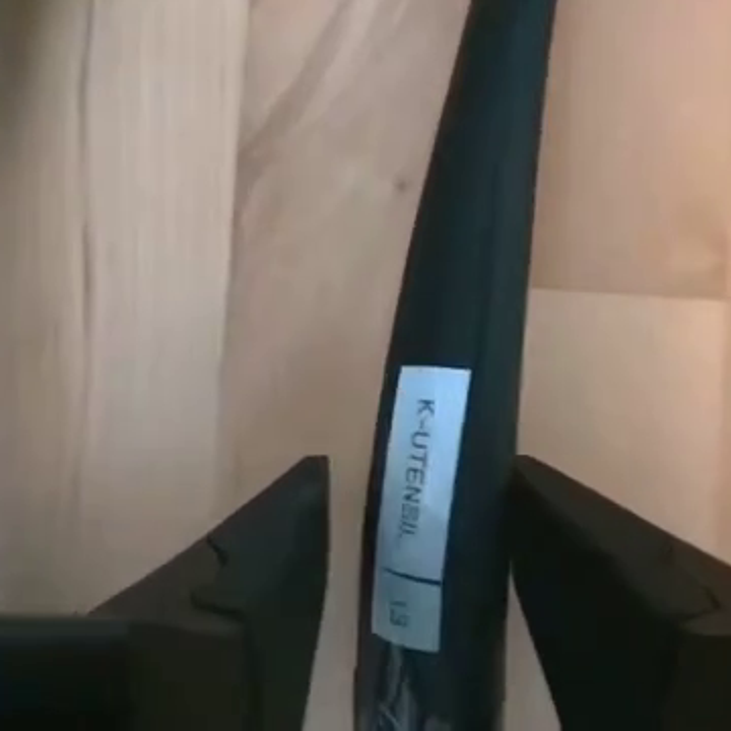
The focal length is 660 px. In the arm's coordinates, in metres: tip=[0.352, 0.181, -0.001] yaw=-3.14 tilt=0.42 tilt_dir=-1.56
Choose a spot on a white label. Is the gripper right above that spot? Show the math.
White label: pixel (431, 403)
Where the gripper would land: (427, 478)
Gap right in the picture ≈ -0.001 m
Gap up in the picture ≈ 0.012 m
Picture right, in the arm's axes = (cos(yaw), sin(yaw)) = (cos(-3.14), sin(-3.14)) = (-1.000, -0.002)
Picture up, in the arm's axes = (-sin(yaw), cos(yaw)) = (0.002, -1.000)
Move = gap right * picture right + gap up * picture up = -0.001 * (-1.000, -0.002) + 0.012 * (0.002, -1.000) = (0.001, -0.012) m
Goal = tip + move = (0.352, 0.181) + (0.001, -0.012) = (0.353, 0.169) m
Distance to move = sqrt(0.001^2 + (-0.012)^2) = 0.012 m
Lined up (within 0.02 m)? 0.012 < 0.02, so yes
